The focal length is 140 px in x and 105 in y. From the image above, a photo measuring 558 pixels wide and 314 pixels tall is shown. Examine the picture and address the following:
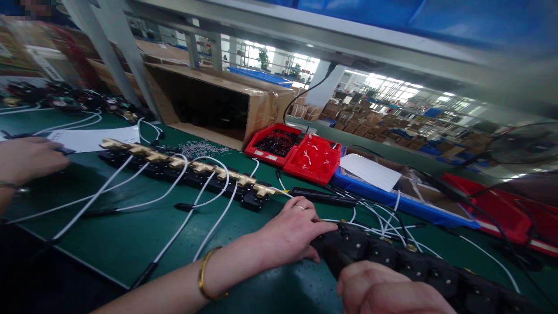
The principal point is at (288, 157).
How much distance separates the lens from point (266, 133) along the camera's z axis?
1.720 feet

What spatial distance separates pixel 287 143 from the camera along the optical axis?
55.1cm

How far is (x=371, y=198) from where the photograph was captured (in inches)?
18.03

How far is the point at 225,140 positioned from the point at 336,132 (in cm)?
81.9

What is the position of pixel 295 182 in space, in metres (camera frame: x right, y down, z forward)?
(0.023, 0.111, 0.452)

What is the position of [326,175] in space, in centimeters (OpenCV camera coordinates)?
(12.0, 7.8, 43.1)

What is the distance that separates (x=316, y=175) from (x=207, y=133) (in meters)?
0.496

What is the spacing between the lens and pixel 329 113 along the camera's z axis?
367.2 centimetres

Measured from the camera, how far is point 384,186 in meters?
0.420

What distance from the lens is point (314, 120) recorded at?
2.647m

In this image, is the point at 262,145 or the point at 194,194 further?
the point at 262,145

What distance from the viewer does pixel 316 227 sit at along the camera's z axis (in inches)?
8.56

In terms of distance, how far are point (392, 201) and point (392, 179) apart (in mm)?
94

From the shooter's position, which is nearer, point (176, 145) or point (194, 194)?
point (194, 194)

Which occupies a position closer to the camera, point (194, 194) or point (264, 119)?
point (194, 194)

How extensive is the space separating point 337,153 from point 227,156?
15.41 inches

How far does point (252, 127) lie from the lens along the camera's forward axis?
469 millimetres

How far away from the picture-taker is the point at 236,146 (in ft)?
1.785

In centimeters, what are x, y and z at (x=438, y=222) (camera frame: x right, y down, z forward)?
(47.3, 27.3, 43.0)

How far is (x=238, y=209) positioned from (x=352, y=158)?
0.464m

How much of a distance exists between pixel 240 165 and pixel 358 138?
3.417 feet
